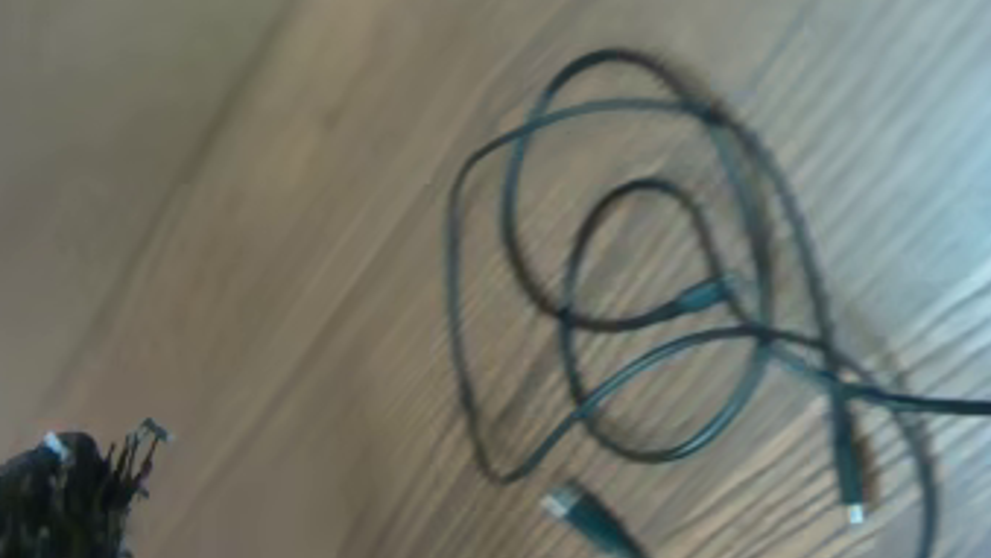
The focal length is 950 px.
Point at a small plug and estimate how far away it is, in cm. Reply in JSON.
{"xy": [568, 501], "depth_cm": 44.8}
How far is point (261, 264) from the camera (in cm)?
58.3
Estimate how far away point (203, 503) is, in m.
0.607
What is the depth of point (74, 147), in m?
0.563
